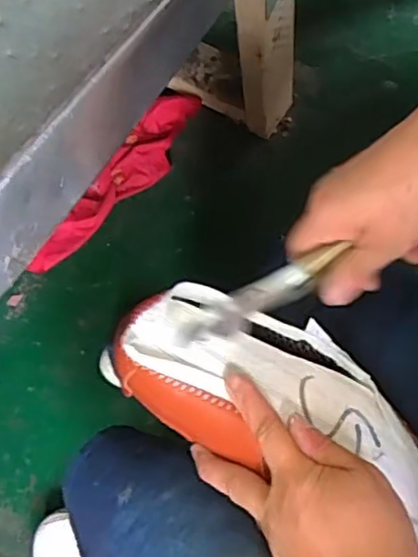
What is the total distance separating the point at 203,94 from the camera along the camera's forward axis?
1108 millimetres

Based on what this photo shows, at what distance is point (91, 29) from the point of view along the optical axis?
1.295 feet

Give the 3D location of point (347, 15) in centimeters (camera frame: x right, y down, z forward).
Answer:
(29.1, -55.4, 120.2)

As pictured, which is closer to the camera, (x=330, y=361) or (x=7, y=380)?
(x=330, y=361)

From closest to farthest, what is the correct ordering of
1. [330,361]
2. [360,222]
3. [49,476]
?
[360,222]
[330,361]
[49,476]

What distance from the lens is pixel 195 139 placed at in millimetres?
1128

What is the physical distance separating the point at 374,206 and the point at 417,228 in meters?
0.030

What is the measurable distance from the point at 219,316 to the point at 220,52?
32.94 inches

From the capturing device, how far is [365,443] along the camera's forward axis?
430 mm

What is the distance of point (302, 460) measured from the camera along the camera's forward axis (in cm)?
39.5

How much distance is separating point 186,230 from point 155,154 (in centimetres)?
15.7

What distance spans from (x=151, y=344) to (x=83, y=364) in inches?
25.02

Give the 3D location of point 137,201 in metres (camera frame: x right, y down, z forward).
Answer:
(-0.128, -0.145, 1.121)

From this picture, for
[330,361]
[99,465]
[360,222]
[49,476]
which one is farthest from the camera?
[49,476]

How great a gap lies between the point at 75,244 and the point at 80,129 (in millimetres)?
748

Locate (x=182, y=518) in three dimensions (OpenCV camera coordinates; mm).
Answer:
(-16, 161, 463)

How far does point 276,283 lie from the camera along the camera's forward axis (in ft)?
1.334

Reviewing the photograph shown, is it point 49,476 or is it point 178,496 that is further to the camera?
point 49,476

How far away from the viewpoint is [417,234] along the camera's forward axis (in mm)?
363

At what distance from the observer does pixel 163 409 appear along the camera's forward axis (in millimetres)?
464

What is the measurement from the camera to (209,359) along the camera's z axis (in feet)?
1.460

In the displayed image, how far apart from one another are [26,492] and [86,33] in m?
0.782
